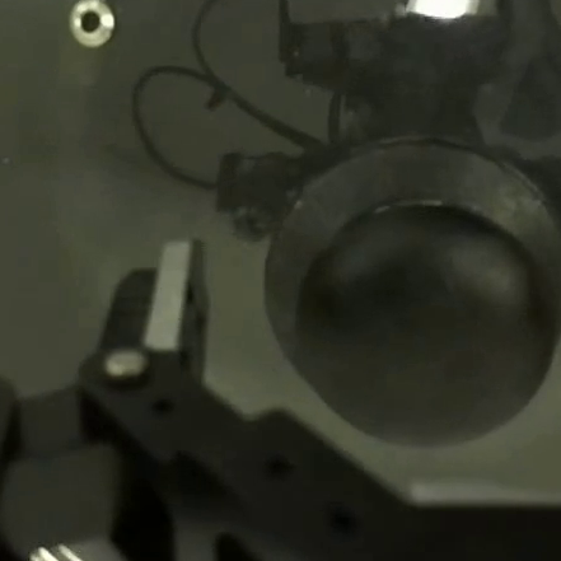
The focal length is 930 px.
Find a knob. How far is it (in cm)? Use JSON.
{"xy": [426, 316], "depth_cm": 16.9}
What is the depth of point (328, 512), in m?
0.087
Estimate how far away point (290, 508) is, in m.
0.087
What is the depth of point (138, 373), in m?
0.115
